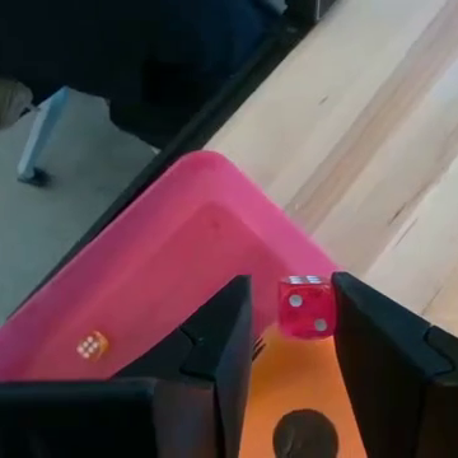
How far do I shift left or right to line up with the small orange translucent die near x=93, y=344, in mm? 118 millimetres left
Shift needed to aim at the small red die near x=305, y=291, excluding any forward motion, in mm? 1 millimetre right, then 4 millimetres up
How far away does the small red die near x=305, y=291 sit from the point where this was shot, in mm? approximately 105 millimetres
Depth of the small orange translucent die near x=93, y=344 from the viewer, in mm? approximately 264 millimetres
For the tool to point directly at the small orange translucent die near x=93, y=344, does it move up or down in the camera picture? down
